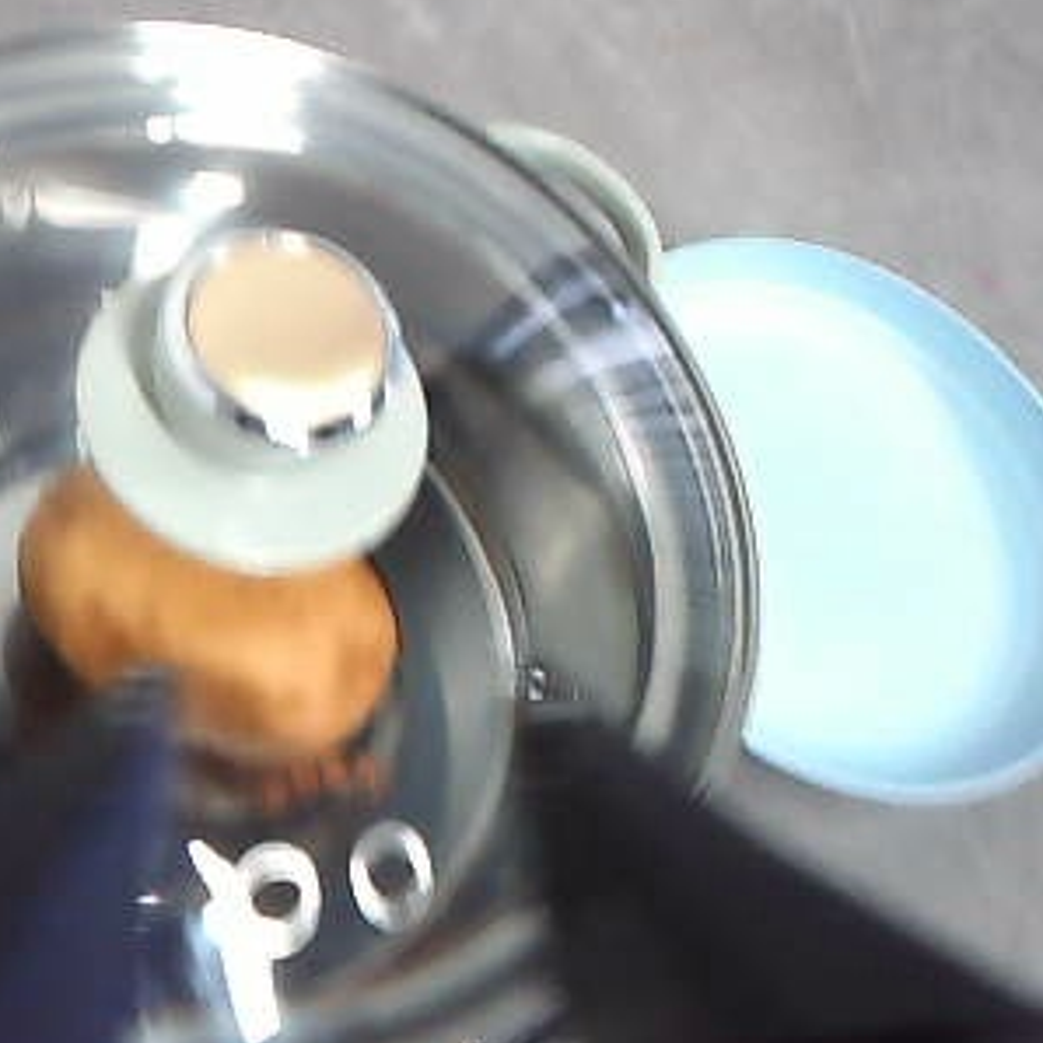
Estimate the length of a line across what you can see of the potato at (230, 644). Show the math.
True size ≈ 8.9 cm
Edge pixels: (19, 578), (386, 694)
Size in the image = √((386 - 19)² + (694 - 578)²) = 385 px
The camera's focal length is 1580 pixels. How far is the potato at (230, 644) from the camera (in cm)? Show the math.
Depth = focal length × true size / size in the image = 1580 × 8.9 / 385 = 36.5 cm
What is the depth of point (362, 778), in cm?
37.3
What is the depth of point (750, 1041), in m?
0.080
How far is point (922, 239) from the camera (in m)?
0.629
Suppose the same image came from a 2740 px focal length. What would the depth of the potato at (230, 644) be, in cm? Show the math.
Depth = focal length × true size / size in the image = 2740 × 8.9 / 385 = 63.3 cm
